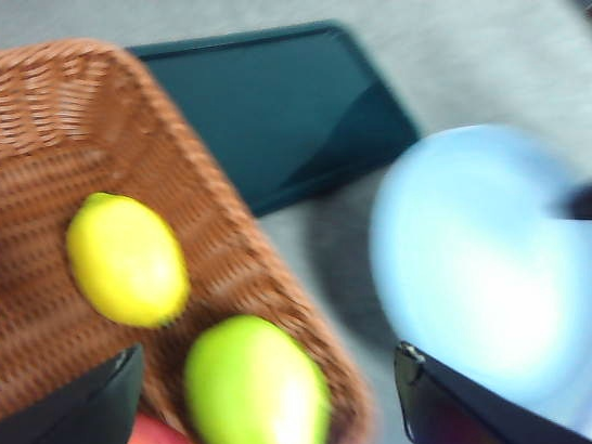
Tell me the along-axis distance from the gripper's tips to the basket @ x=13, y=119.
approximately 19.3 cm

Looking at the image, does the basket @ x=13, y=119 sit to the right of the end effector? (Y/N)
N

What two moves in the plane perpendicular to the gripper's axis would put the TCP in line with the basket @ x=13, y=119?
left by 15.4 cm, up by 4.7 cm

